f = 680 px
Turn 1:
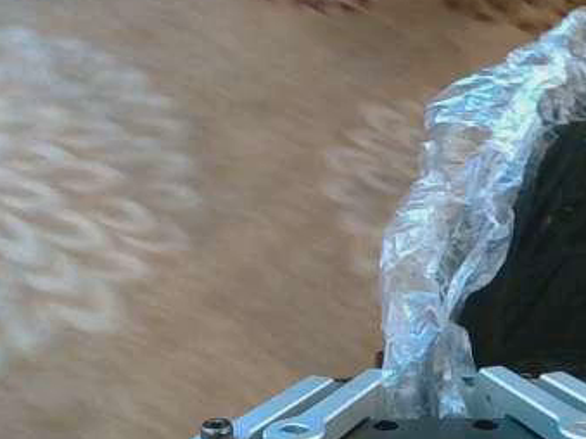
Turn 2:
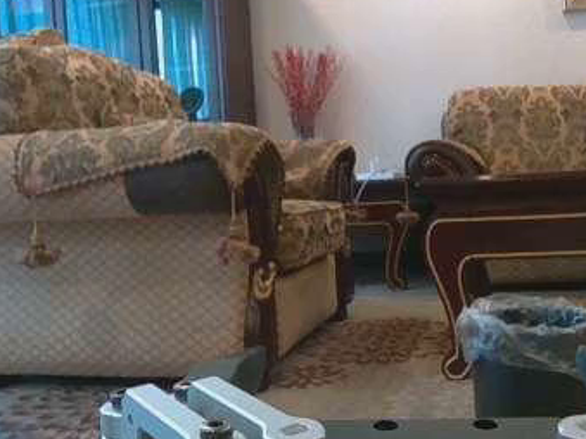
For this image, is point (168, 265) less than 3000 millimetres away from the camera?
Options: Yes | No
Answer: Yes
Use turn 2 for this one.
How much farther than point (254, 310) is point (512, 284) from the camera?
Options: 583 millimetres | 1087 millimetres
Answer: 1087 millimetres
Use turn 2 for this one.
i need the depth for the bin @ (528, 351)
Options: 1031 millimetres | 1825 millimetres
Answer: 1031 millimetres
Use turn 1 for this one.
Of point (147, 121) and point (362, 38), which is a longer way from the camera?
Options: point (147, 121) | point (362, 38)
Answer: point (362, 38)
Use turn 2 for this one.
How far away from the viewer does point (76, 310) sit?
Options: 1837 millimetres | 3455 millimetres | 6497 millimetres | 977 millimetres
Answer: 1837 millimetres
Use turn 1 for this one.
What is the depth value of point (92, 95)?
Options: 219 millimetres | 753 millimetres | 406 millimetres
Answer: 753 millimetres
